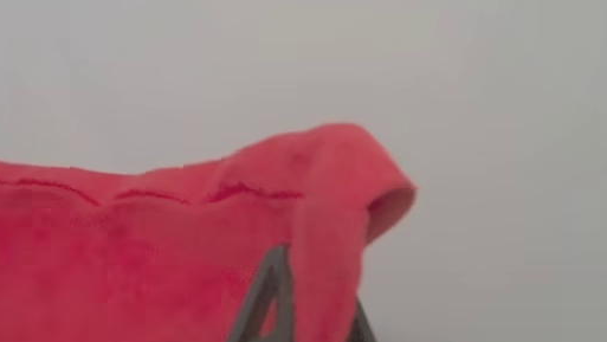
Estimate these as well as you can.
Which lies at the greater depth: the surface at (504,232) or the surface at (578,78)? The more distant is the surface at (504,232).
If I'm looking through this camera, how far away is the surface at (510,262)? The camera is 44.4cm from the surface at (510,262).
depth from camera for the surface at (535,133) Depth: 38.1cm.
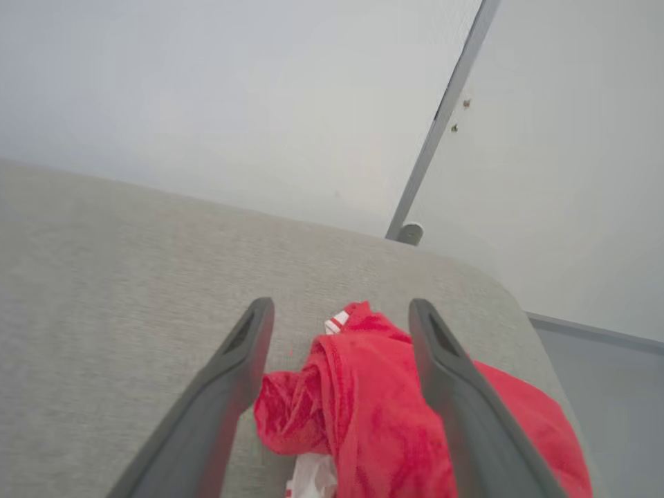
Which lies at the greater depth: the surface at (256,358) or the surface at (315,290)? The more distant is the surface at (315,290).
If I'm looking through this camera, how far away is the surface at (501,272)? The camera is 72.1cm from the surface at (501,272).
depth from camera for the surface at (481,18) Depth: 41.2cm.
